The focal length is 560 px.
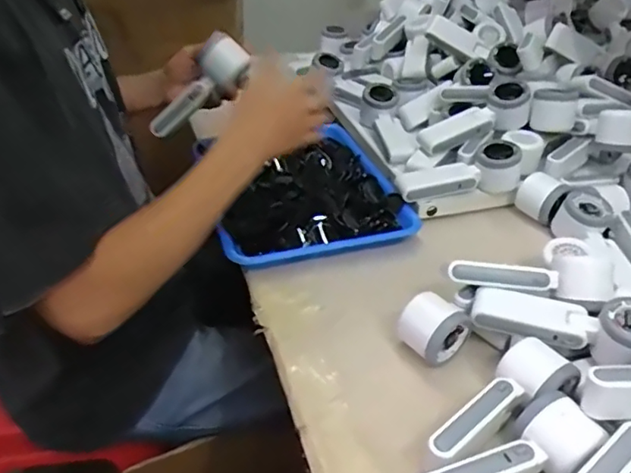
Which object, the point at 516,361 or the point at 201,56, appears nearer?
the point at 516,361

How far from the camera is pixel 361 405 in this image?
0.54 metres

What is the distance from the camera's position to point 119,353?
72.2cm

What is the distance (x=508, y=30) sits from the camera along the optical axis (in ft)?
3.27

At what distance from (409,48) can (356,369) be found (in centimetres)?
67.3

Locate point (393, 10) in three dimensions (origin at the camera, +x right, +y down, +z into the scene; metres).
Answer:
(0.159, -0.459, 1.143)

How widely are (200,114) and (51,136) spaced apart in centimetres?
22.3

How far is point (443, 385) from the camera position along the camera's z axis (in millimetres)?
549

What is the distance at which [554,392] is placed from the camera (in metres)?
0.47

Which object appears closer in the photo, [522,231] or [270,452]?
[522,231]

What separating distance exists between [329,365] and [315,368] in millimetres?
16

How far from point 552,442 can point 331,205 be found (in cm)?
38.8

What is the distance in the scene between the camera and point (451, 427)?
460 mm

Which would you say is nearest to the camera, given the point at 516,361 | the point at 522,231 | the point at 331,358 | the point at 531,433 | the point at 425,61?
the point at 531,433

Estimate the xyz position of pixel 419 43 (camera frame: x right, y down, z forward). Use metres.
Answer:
(0.192, -0.356, 1.040)

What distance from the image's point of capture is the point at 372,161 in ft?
2.85

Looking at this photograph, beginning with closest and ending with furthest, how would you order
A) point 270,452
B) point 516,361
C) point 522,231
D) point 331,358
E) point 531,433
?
point 531,433 → point 516,361 → point 331,358 → point 522,231 → point 270,452

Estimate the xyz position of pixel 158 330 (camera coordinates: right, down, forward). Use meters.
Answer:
(-0.209, 0.126, 0.750)

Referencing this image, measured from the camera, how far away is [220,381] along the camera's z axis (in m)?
0.76

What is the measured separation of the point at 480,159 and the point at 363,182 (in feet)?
0.53

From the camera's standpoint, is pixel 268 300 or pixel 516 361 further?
pixel 268 300

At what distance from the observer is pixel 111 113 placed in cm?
68.3

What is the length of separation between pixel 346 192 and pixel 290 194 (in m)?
0.08
